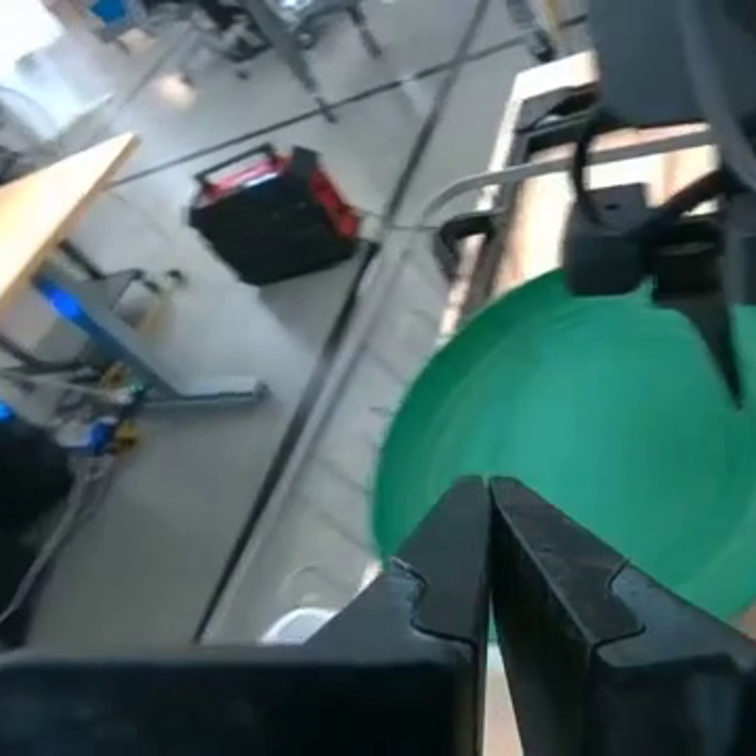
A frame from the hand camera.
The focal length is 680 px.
Determine whether the green plate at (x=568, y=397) is within 21 inches of the end-effector fingertips. Return a boolean.
True
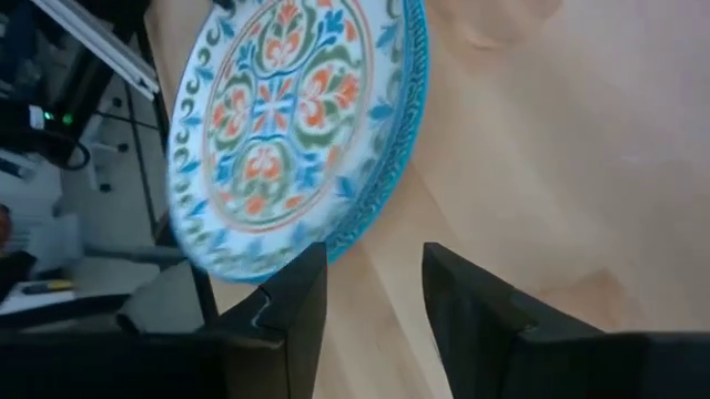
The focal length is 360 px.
Determine whether the patterned plate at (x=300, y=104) is within 2 inches of the end-effector fingertips. Return a boolean.
False
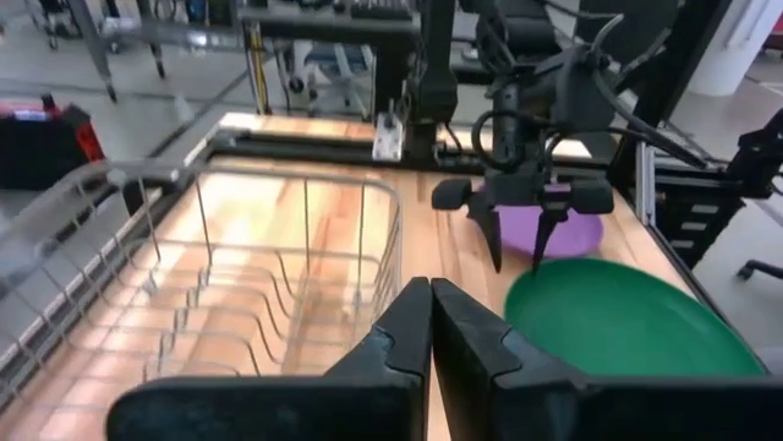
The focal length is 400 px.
Determine whether the green plate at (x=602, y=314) is within 42 inches of the end-effector fingertips. Return a boolean.
True
